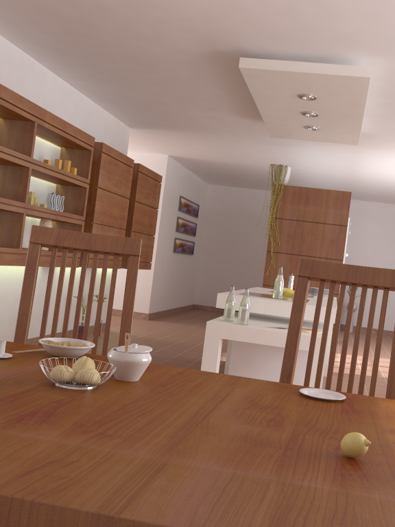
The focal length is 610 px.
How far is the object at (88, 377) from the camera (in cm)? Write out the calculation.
Edge pixels: (74, 375), (100, 377)
Real size ≈ 5.2 cm
Size in the image = sqrt((100 - 74)^2 + (377 - 375)^2) = 26 px
Distance from the camera = focal length * real size / size in the image = 610 * 5.2 / 26 = 122.0 cm
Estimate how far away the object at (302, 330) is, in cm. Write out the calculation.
Edge pixels: (276, 327), (322, 332)
Real size ≈ 29.7 cm
Size in the image = sqrt((322 - 276)^2 + (332 - 327)^2) = 46 px
Distance from the camera = focal length * real size / size in the image = 610 * 29.7 / 46 = 393.8 cm
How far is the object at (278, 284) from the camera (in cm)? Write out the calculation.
Edge pixels: (280, 266), (277, 299)
Real size ≈ 23.3 cm
Size in the image = sqrt((280 - 277)^2 + (299 - 266)^2) = 33 px
Distance from the camera = focal length * real size / size in the image = 610 * 23.3 / 33 = 430.7 cm
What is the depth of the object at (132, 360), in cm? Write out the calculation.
Edge pixels: (107, 356), (151, 356)
Real size ≈ 9.8 cm
Size in the image = 151 - 107 = 44 px
Distance from the camera = focal length * real size / size in the image = 610 * 9.8 / 44 = 135.9 cm
